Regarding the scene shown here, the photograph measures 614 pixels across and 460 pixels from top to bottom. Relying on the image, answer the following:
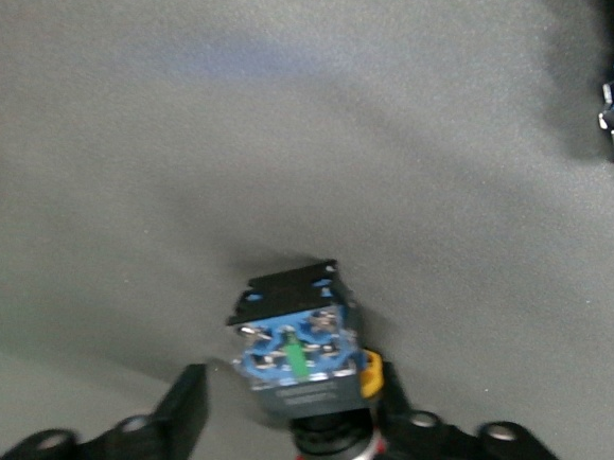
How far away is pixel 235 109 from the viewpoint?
0.404 feet

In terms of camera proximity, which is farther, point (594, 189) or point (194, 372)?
point (194, 372)

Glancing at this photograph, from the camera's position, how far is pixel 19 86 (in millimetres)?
127

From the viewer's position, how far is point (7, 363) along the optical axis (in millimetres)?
170

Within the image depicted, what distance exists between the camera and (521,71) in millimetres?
112

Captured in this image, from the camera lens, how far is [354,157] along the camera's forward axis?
0.12 m

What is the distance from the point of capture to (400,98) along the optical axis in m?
0.12

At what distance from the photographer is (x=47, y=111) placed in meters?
0.13

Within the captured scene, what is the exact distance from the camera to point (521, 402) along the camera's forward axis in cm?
15.3

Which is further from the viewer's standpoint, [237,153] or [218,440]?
[218,440]

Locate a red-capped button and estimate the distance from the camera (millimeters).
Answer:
[298,360], 111 millimeters

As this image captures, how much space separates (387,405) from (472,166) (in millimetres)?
77

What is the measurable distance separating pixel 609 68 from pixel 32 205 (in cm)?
18.2

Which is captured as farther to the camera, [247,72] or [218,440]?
[218,440]

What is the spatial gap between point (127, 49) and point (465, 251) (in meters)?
0.12

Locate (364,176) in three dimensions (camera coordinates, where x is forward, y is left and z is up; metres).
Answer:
(0.127, -0.018, 0.016)

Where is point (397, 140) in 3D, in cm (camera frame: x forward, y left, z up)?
(12.2, -2.7, 2.7)

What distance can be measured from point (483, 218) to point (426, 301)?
0.03 m
